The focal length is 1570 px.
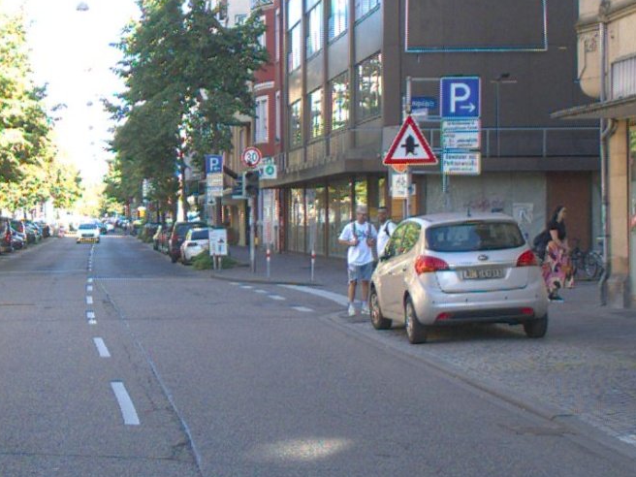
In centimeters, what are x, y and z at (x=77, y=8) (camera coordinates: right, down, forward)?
(-711, -652, 4601)

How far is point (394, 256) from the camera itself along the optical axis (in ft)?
75.2

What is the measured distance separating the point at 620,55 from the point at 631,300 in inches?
146

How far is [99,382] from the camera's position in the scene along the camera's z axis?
14.9m

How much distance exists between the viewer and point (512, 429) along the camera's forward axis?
40.6 feet

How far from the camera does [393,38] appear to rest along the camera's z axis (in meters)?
46.2

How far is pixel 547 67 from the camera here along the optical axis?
1845 inches

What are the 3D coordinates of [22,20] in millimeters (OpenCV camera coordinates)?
(-11290, -7989, 59191)

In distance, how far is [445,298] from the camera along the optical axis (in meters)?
20.3

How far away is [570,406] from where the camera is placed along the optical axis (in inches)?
534

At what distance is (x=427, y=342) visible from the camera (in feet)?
66.9

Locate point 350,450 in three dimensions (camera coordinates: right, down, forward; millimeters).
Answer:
(212, 1393, 10954)

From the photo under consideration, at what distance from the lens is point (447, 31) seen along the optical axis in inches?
1830
